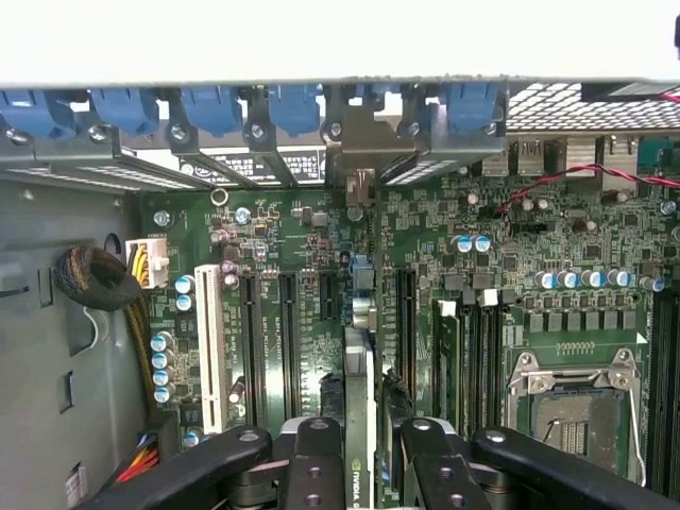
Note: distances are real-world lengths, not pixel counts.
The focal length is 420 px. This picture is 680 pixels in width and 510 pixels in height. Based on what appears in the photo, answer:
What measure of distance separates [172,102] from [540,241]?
0.194m

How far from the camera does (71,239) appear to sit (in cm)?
16.7

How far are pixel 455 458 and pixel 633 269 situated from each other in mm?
199

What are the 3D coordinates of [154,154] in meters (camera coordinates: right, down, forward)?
(-0.053, -0.030, 0.120)

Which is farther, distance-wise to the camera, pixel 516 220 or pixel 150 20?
pixel 516 220

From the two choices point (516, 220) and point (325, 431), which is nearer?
point (325, 431)

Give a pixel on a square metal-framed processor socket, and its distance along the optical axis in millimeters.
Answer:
[574,415], 231 millimeters

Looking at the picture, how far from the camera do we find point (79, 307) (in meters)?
0.172

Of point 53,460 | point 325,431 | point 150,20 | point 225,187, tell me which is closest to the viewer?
point 150,20

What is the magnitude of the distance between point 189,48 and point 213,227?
0.157 meters

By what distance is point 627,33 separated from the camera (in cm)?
6.9

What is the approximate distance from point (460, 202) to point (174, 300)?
0.158 m

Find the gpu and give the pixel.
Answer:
(359, 373)

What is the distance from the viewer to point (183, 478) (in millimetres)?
82

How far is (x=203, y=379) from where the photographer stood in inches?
8.33

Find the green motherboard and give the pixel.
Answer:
[298, 245]

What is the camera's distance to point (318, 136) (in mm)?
109

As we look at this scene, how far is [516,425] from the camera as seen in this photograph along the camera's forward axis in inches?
9.07

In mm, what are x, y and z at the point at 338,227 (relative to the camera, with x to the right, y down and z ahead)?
(0, -17, 219)

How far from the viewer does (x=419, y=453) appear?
0.091 meters
